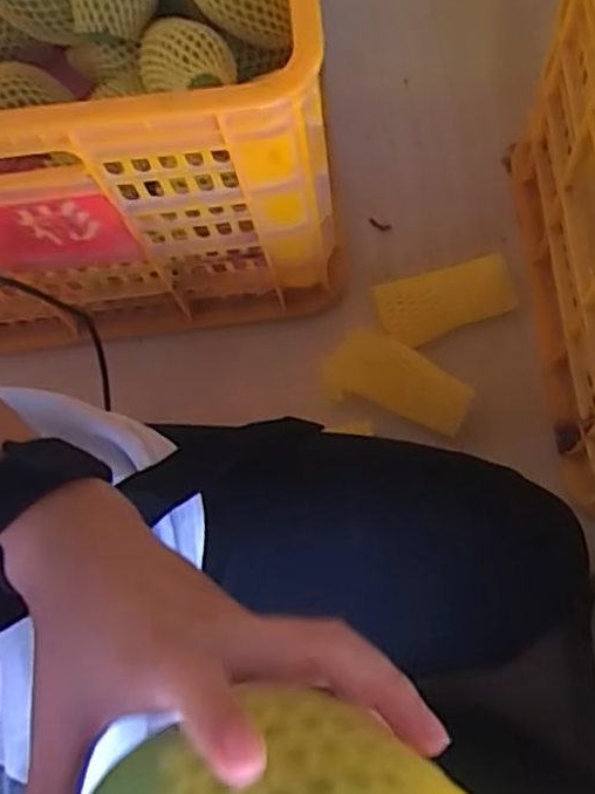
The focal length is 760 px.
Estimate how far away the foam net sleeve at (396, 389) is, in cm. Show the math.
Edge pixels: (324, 359), (469, 409)
Real span ≈ 13.4 cm
Apparent span = √((469 − 324)² + (409 − 359)²) = 153 px
Depth = focal length × real span / apparent span = 760 × 13.4 / 153 = 66.6 cm
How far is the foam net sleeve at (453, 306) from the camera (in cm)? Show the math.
Edge pixels: (380, 323), (512, 280)
Real span ≈ 12.9 cm
Apparent span = √((512 − 380)² + (323 − 280)²) = 139 px
Depth = focal length × real span / apparent span = 760 × 12.9 / 139 = 70.5 cm
